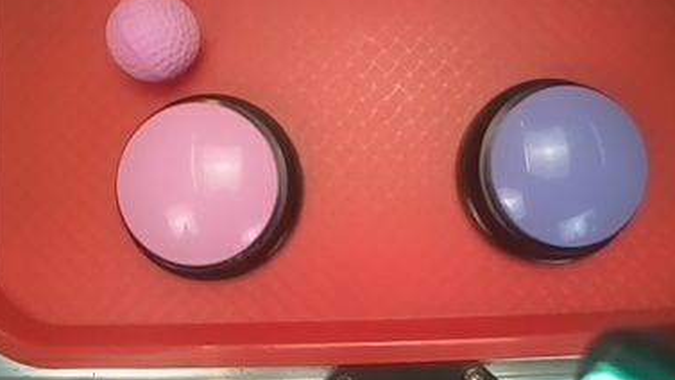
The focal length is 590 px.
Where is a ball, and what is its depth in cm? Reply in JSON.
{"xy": [153, 36], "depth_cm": 25.7}
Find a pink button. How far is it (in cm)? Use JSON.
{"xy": [196, 185], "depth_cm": 25.1}
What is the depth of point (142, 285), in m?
0.28
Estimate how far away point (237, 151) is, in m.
0.25
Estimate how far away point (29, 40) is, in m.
0.29
